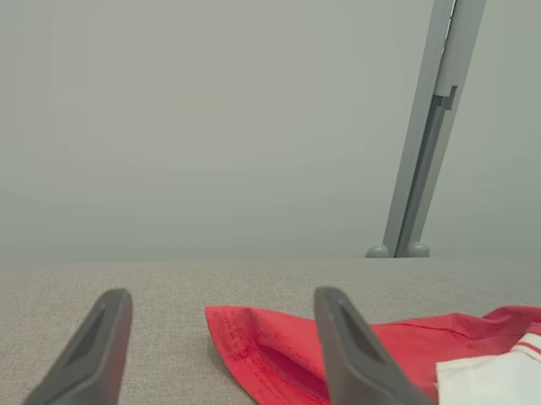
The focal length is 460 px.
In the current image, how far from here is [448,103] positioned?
74.7cm

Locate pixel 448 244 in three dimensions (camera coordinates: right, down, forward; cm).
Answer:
(31.4, 7.8, 84.0)

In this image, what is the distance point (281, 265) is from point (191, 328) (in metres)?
0.145

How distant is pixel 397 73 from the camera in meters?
0.711

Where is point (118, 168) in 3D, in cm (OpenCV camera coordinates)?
(-22.7, -5.1, 68.1)

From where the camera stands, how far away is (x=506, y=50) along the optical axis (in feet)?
2.394

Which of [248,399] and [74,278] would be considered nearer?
[248,399]

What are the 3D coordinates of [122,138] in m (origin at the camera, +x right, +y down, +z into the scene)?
(-0.214, -0.092, 0.668)

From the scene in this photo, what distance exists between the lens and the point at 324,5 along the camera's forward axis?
0.659 m

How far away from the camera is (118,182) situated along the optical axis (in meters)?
0.687

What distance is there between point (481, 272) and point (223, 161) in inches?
15.39

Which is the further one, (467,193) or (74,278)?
(467,193)

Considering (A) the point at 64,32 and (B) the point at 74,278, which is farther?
(A) the point at 64,32

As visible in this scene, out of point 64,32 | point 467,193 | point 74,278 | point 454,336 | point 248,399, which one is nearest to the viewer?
point 248,399

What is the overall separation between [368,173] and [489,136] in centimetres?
19.9

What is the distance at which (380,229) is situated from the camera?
2.637 feet

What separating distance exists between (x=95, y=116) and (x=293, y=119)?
11.18 inches

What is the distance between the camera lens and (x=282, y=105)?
69.5 cm

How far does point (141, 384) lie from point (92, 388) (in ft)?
0.768

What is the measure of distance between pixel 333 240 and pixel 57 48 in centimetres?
50.3

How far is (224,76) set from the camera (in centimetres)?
66.6

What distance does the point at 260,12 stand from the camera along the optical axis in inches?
25.43

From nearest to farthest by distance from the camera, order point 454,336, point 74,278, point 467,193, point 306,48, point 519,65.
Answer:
1. point 454,336
2. point 74,278
3. point 306,48
4. point 519,65
5. point 467,193
